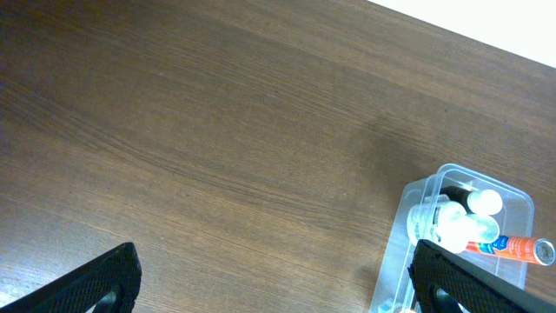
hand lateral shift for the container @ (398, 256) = 17.9 cm right
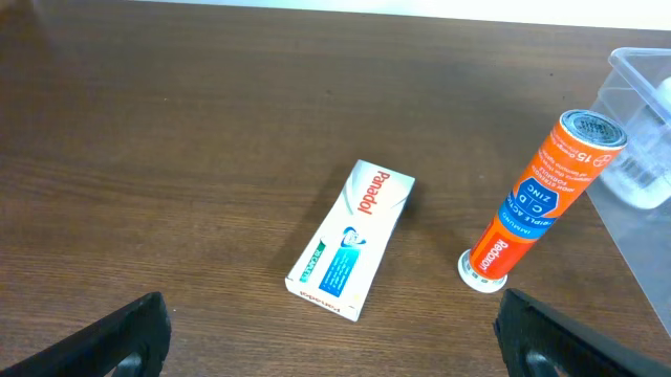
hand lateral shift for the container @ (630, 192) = 22.9 cm right
